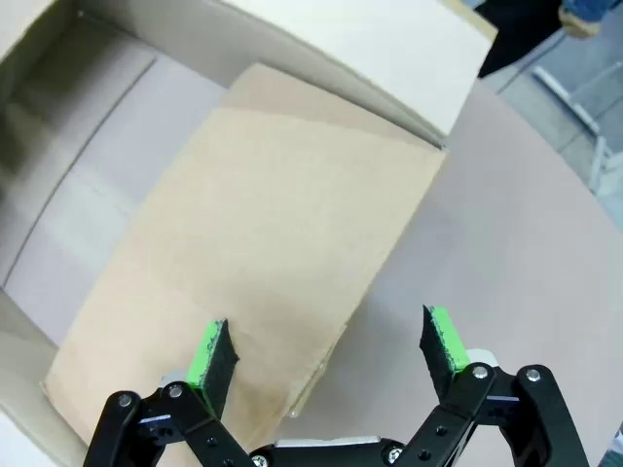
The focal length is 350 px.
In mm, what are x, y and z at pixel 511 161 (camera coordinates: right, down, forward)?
(187, -74, 292)

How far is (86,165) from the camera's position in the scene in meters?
0.24

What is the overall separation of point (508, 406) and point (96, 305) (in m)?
0.19

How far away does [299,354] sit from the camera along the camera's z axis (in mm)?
150

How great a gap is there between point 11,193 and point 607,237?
0.61 metres

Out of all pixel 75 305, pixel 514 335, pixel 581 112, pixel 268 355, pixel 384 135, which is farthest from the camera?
pixel 581 112

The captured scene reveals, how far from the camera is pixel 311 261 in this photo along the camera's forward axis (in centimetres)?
15.9

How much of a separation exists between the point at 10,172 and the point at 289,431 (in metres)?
0.33

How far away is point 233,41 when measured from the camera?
0.20 m

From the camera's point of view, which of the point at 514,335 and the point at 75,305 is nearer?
the point at 75,305

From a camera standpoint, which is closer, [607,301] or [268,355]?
[268,355]

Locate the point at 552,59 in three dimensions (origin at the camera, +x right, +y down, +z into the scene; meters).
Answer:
(1.136, -0.856, 1.247)

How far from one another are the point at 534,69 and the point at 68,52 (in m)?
1.84

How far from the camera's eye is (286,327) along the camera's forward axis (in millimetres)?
151

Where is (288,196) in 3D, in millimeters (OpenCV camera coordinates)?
(-11, -21, 166)

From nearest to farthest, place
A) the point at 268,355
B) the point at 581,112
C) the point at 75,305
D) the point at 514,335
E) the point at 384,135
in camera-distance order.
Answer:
the point at 268,355
the point at 384,135
the point at 75,305
the point at 514,335
the point at 581,112

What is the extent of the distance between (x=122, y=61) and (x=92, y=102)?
45 millimetres

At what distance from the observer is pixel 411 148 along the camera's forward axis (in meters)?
0.17

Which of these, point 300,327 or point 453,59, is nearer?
point 300,327

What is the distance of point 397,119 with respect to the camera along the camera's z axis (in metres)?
0.19

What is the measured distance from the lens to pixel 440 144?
7.09 inches

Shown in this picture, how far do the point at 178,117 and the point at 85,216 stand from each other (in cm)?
10.7

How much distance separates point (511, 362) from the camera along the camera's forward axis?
0.27m
